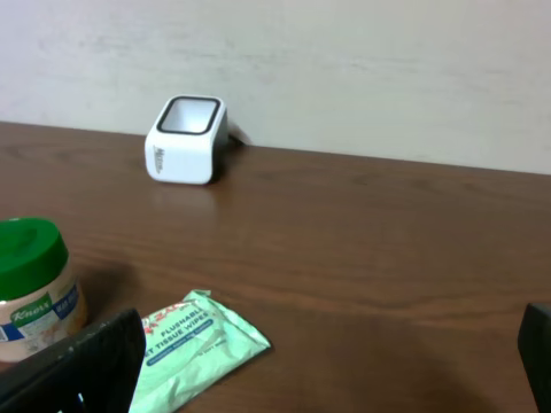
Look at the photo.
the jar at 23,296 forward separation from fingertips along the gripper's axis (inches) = 4.4
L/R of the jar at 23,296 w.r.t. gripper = left
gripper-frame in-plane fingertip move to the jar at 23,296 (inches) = 7.5 left, 3.0 down
